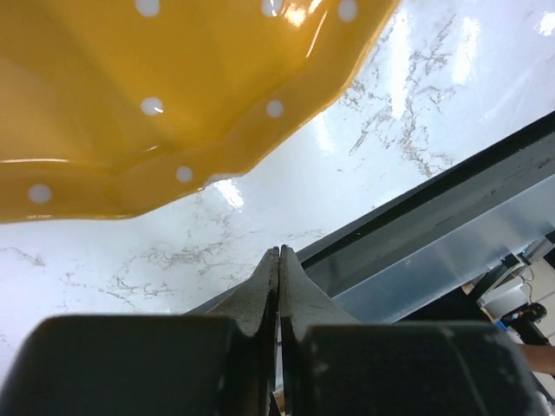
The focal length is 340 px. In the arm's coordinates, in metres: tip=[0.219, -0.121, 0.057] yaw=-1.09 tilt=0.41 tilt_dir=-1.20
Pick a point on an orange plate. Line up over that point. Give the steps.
Orange plate: at (133, 103)
Spot straight below the gripper: (238, 169)
Gap right in the image ≈ -0.036 m
Gap up in the image ≈ 0.061 m
Image right, in the arm's axes = (cos(yaw), sin(yaw)) = (cos(-1.09), sin(-1.09)) = (0.462, -0.887)
Image up, in the arm's axes = (-sin(yaw), cos(yaw)) = (0.887, 0.462)
Move = gap right · image right + gap up · image up = -0.036 · (0.462, -0.887) + 0.061 · (0.887, 0.462) = (0.037, 0.060) m
New position = tip + move = (0.219, -0.121) + (0.037, 0.060) = (0.256, -0.061) m
Distance to move = √(0.037² + 0.060²) = 0.070 m
Already lined up (within 0.02 m)? 0.070 ≥ 0.02, so no
